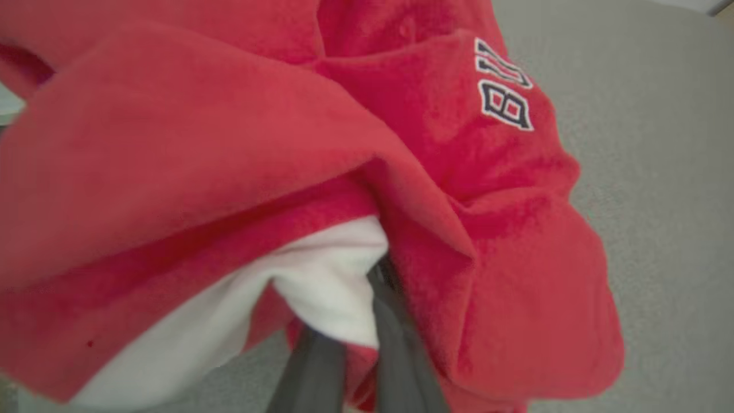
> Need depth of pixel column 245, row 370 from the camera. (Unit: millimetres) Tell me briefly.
Pixel column 245, row 370 has a depth from the camera of 111 millimetres.
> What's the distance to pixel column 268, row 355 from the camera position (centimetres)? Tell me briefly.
The depth of pixel column 268, row 355 is 11.3 centimetres.
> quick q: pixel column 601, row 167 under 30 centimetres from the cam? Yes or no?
yes
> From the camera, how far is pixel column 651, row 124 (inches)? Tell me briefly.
Pixel column 651, row 124 appears at a camera distance of 6.9 inches.
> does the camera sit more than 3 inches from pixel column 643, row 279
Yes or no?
yes
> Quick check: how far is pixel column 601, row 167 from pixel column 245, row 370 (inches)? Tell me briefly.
As the crow flies, pixel column 601, row 167 to pixel column 245, row 370 is 8.3 inches.
